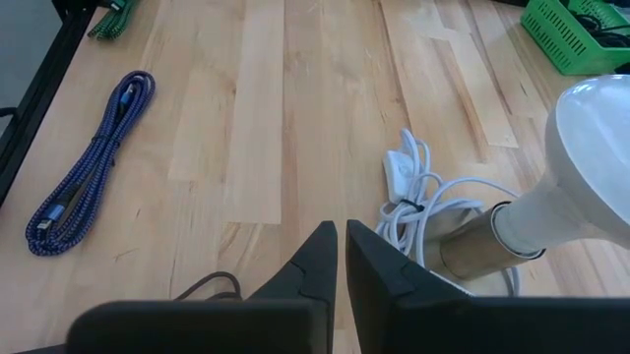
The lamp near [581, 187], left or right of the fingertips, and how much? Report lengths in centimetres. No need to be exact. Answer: right: 10 cm
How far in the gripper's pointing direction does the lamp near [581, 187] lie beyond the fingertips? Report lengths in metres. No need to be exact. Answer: 0.02 m
